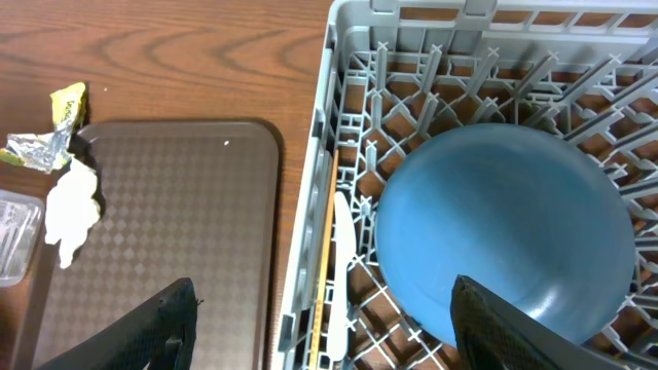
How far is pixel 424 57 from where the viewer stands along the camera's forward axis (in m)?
0.403

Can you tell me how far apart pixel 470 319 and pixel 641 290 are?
0.357 m

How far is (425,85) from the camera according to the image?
1.280 ft

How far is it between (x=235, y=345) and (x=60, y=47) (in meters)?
0.510

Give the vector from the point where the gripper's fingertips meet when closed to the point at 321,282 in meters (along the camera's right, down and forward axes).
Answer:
(-0.004, 0.070, 0.260)

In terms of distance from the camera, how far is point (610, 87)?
37.0cm

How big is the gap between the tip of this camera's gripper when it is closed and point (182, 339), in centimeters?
4.2

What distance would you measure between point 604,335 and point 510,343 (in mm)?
364

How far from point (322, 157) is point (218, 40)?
26.3 cm

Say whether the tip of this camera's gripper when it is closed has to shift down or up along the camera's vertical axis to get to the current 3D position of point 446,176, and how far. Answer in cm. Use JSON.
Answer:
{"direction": "up", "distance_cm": 4.0}

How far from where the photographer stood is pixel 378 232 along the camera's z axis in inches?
12.08

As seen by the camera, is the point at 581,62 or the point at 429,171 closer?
the point at 429,171

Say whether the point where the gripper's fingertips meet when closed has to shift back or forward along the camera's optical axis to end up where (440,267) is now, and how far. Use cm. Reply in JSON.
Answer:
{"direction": "forward", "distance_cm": 16.4}

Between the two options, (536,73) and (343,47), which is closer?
(536,73)

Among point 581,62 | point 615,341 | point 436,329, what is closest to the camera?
point 436,329

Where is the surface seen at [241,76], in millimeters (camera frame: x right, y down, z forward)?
(-114, -144, 450)

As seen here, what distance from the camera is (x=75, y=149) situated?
1.442ft

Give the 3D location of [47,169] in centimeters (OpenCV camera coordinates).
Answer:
(-35.9, -1.8, 42.7)

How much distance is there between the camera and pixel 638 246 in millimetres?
327

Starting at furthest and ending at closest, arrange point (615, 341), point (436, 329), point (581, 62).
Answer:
point (581, 62), point (615, 341), point (436, 329)

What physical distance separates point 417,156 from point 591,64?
0.257 metres

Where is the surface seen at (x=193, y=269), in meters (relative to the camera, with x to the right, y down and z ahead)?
(-0.156, 0.103, 0.395)

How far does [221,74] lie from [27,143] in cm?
25.8

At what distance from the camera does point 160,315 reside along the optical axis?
81mm

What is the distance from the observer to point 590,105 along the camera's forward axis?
1.236 feet

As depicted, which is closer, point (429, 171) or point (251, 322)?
point (429, 171)

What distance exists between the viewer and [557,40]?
350 millimetres
